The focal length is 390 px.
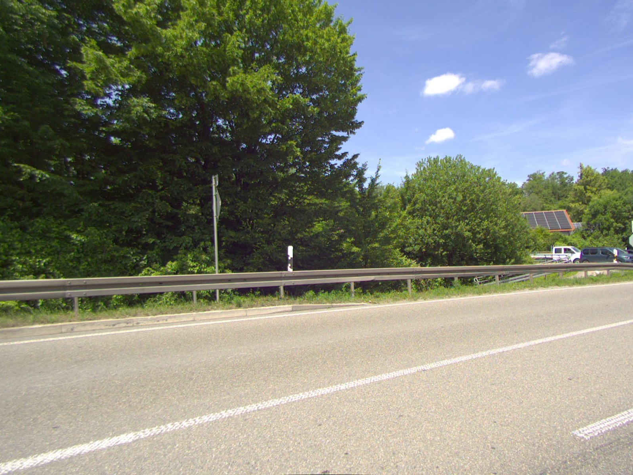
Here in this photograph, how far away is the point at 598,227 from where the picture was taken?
59.4 meters

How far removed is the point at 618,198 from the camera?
58.1 metres

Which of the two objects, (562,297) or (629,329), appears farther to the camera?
(562,297)

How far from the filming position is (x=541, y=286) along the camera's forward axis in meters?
12.5

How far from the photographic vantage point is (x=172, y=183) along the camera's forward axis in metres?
10.3

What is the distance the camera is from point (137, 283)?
7327 millimetres

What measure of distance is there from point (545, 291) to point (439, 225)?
38.8ft

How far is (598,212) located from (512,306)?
63406 millimetres

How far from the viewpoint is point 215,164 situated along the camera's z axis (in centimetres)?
1207

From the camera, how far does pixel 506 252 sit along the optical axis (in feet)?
81.0

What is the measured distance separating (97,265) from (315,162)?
21.1 feet

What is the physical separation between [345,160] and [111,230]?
796cm

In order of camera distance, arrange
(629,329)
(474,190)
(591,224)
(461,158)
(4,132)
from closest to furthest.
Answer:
(629,329) < (4,132) < (474,190) < (461,158) < (591,224)

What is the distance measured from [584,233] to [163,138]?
2718 inches

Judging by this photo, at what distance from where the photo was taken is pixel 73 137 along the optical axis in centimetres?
922

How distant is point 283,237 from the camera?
13.3 m

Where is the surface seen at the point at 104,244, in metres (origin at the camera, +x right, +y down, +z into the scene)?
(-4.92, 0.17, 9.22)

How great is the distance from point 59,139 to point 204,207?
3538 millimetres

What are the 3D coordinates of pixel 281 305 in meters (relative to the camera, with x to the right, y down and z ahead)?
(-0.72, 1.37, 8.17)

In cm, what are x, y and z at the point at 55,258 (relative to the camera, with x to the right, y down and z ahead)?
(-584, 44, 894)

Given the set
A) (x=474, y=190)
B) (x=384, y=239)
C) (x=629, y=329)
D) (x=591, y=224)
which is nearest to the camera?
(x=629, y=329)

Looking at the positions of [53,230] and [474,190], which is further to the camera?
[474,190]

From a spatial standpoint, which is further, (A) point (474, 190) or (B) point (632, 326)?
(A) point (474, 190)
